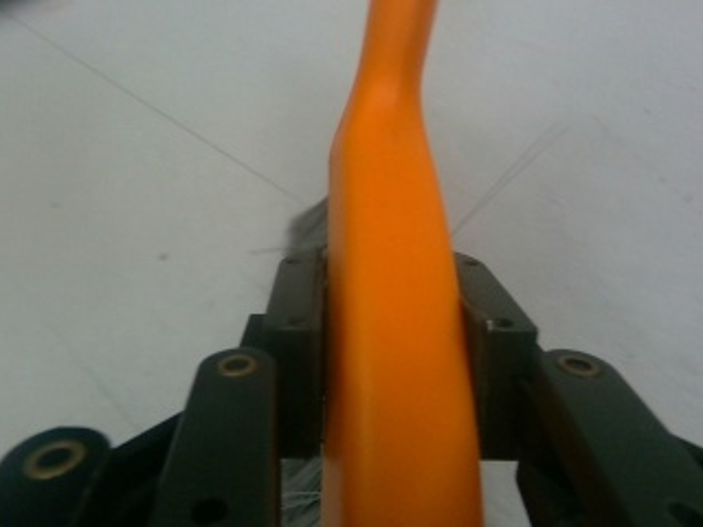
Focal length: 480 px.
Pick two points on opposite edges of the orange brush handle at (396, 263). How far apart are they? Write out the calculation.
Real size ≈ 2.4 cm
Opposite edges: (328, 263), (453, 263)
Size in pixels = 453 - 328 = 125 px
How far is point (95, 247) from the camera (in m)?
0.186
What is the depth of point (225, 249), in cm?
17.4
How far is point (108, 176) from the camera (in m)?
0.203
